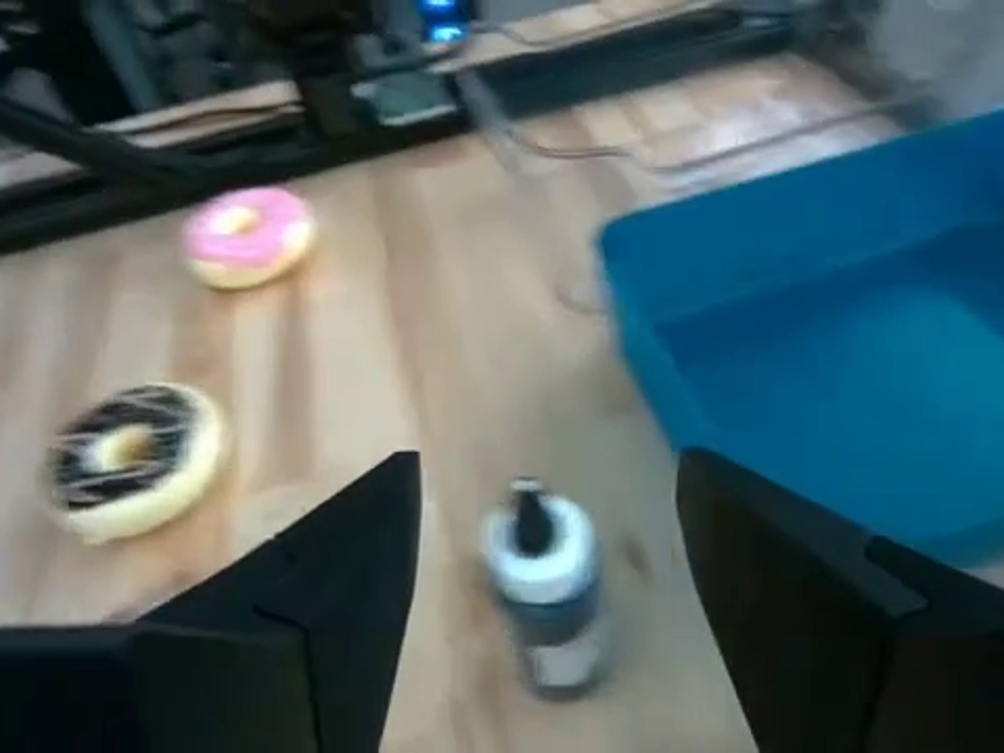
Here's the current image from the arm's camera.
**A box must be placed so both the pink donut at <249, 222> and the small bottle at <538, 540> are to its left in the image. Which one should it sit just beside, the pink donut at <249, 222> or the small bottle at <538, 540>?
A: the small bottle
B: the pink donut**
A

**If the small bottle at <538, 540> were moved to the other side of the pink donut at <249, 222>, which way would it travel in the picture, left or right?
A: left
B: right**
A

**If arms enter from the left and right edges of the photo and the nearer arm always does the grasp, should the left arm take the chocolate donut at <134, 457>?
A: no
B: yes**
B

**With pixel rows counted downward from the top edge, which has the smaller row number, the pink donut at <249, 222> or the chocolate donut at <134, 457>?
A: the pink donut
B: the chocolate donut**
A

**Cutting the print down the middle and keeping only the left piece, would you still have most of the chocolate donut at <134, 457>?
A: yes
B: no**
A

